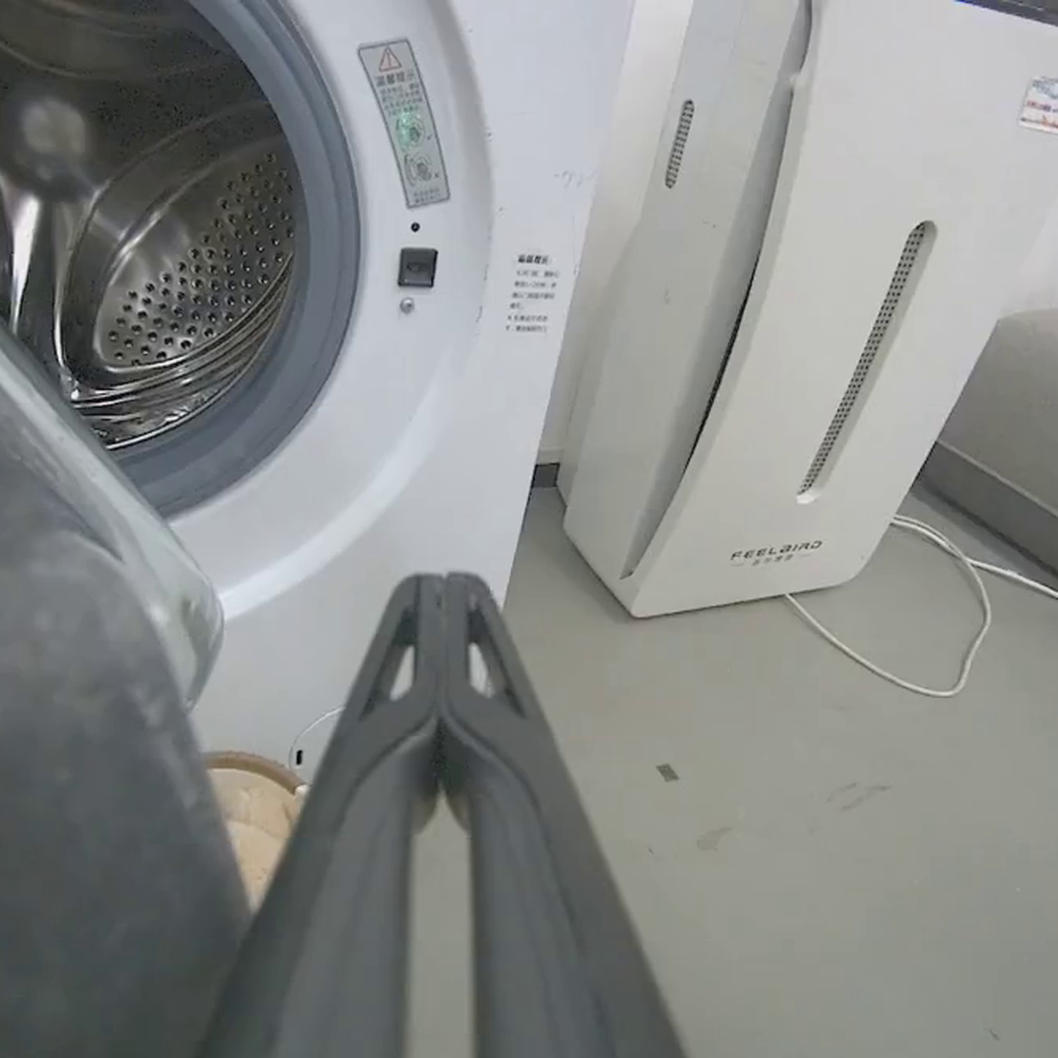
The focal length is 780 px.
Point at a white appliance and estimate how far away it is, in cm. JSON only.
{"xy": [877, 116], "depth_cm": 64.5}
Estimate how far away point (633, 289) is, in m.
0.88
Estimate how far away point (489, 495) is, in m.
0.54
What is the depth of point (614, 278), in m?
1.02
